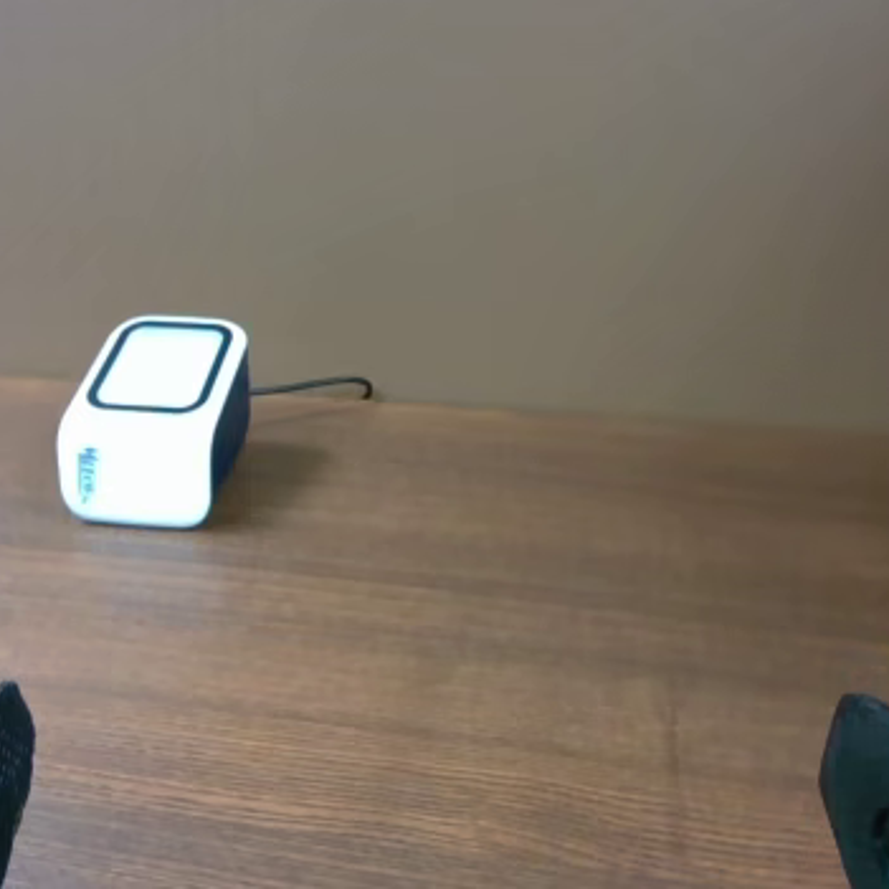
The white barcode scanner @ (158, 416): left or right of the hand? left
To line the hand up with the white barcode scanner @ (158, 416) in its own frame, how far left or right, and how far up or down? 15.2 centimeters left; 11.0 centimeters down
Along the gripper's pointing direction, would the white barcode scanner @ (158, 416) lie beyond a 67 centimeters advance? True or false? false
